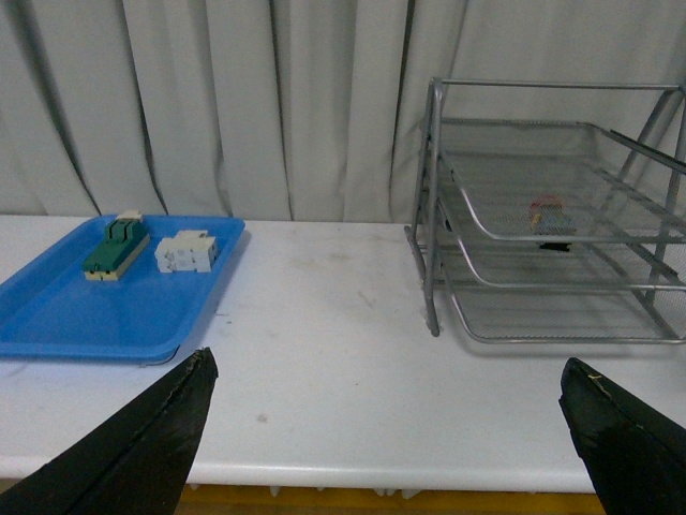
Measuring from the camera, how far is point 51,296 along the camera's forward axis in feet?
1.819

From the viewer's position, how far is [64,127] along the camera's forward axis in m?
0.668

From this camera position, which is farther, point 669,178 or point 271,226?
point 271,226

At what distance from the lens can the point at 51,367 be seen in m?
0.447

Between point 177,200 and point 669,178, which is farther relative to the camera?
point 177,200

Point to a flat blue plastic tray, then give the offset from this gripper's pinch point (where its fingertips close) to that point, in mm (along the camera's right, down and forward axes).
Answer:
[64,317], offset (-349, 44, 417)

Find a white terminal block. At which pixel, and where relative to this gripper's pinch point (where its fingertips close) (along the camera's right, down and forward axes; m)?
[185, 252], offset (-0.227, -0.037, 0.492)

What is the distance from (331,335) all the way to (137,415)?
42.8 centimetres

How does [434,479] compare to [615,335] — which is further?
[615,335]

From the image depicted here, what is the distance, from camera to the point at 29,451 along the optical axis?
364 mm

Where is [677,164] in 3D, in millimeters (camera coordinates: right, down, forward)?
(369, -109, 466)

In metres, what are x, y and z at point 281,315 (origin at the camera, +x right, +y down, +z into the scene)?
(-0.075, 0.064, 0.527)

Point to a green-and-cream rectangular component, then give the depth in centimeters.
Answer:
[116, 248], 61.0 centimeters

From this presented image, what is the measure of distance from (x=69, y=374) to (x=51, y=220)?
43.3 cm

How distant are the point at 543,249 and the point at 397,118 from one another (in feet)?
1.008

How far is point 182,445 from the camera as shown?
3.33 inches

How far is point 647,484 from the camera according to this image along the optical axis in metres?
0.074

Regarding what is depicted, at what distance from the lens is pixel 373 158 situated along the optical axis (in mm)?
665

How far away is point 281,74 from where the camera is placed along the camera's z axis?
2.003ft

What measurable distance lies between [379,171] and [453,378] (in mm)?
360
